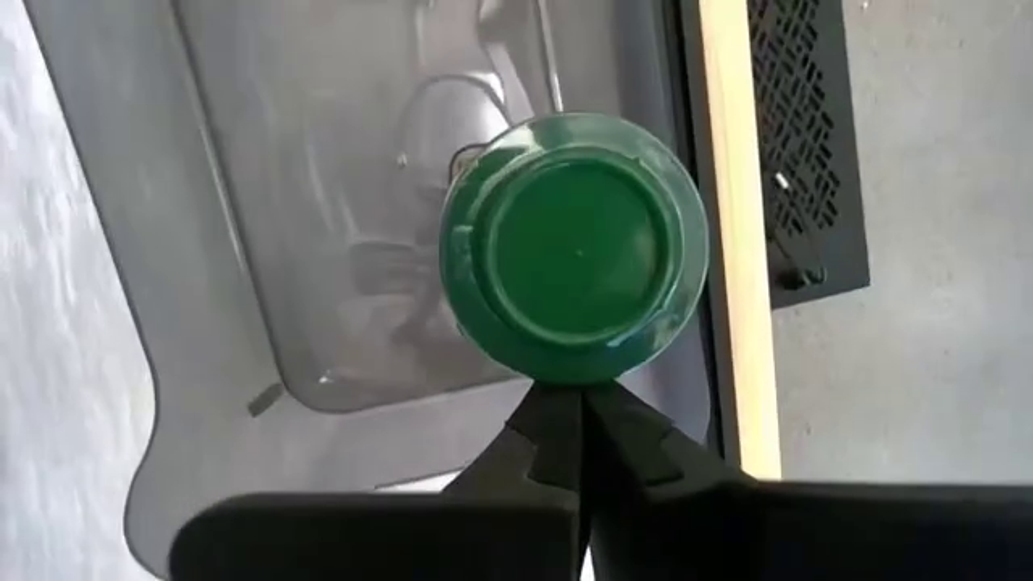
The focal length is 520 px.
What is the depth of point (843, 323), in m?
1.11
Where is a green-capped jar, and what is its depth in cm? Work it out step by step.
Pixel: (575, 265)
Endpoints: (574, 113), (574, 384)
Apparent size = 384 - 113 = 271 px
Real size ≈ 4.6 cm
Depth = focal length × real size / apparent size = 520 × 4.6 / 271 = 8.8 cm
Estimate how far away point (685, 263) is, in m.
0.09
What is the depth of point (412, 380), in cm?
19.7
